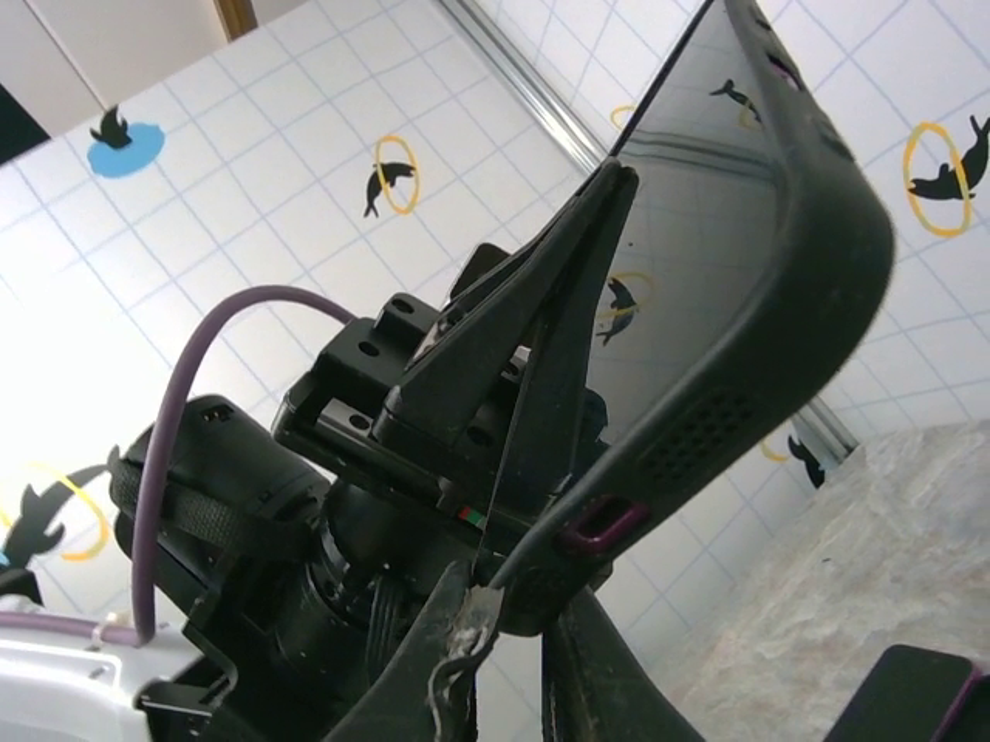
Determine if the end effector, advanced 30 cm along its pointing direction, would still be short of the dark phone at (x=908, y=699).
No.
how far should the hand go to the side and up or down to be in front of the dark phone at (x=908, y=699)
Needs 26.2 cm to the right and 29.1 cm down to point at the dark phone at (x=908, y=699).
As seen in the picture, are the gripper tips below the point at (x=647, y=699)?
No.
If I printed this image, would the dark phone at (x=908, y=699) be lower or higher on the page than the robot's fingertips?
In the image, the dark phone at (x=908, y=699) appears lower than the robot's fingertips.
